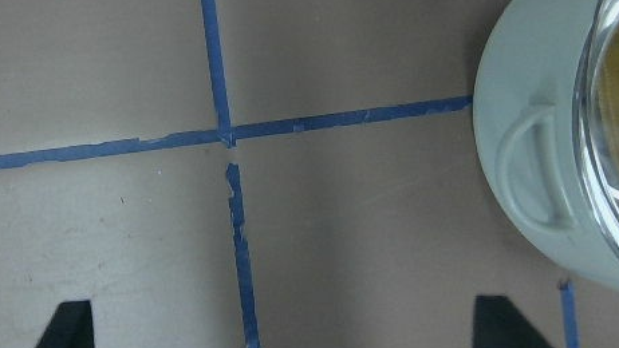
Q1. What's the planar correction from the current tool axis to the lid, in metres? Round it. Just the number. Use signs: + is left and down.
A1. (-0.25, -0.03)

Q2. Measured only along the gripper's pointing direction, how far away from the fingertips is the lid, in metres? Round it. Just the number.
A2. 0.28

